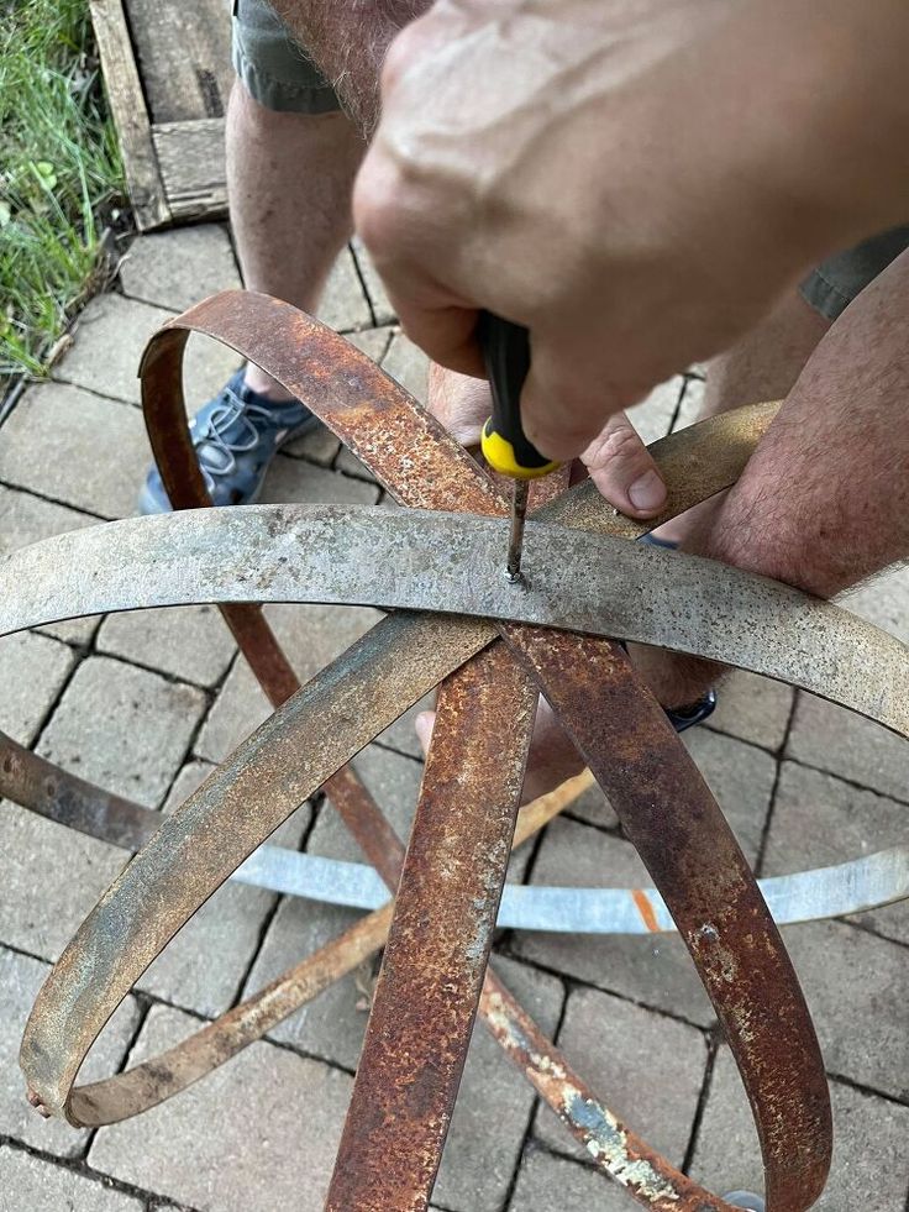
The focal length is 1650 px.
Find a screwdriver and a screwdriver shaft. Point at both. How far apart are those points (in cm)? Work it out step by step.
Screwdriver: pixel (509, 423), depth ≈ 84.3 cm
Screwdriver shaft: pixel (516, 529), depth ≈ 95.2 cm
Offset across the image ≈ 5.0 cm
Depth offset = 95.2 − 84.3 = 10.9 cm
Distance = √(offset across the image² + depth offset²) = √(5.0² + 10.9²) = 12.0 cm
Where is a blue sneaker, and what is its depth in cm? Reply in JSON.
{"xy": [234, 445], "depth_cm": 153.8}
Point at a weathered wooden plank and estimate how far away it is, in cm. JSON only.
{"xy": [193, 167], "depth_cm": 169.3}
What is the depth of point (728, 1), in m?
0.73
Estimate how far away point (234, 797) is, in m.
0.97
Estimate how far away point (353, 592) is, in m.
0.98
